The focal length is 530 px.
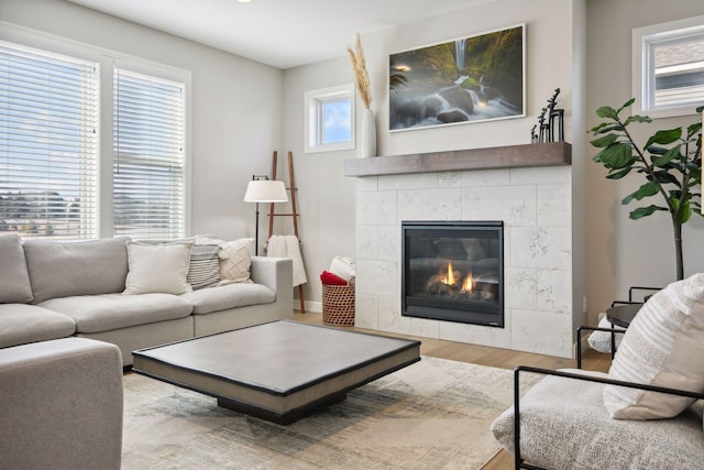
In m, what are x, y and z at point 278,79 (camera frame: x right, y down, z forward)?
(-0.84, -1.79, 6.07)

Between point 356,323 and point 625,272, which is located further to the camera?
point 356,323

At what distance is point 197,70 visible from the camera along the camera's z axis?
517 cm

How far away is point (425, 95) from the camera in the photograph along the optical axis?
4.58 metres

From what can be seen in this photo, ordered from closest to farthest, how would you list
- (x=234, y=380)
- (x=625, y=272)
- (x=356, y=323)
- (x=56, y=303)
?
(x=234, y=380) → (x=56, y=303) → (x=625, y=272) → (x=356, y=323)

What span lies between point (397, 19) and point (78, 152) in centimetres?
290

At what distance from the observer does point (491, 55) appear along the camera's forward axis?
422 centimetres

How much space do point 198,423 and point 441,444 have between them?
1.17m

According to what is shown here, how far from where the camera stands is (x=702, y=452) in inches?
54.4

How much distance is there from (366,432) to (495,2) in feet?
11.4

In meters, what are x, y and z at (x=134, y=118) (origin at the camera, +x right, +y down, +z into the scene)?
(-1.92, -1.03, 4.64)

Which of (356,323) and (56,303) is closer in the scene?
(56,303)

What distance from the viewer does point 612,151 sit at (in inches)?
141

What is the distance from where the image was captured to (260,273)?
4734 millimetres

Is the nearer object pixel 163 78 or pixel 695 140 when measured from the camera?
pixel 695 140

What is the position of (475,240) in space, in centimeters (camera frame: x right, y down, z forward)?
(102, 5, 432)

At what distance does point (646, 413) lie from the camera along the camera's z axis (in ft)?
4.96

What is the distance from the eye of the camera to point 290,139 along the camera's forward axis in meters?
6.03

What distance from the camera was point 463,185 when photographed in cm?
432

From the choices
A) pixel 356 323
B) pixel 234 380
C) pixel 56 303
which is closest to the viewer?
pixel 234 380

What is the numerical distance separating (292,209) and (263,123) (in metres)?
1.01

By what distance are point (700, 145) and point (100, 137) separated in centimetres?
444

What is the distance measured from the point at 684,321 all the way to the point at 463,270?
296 cm
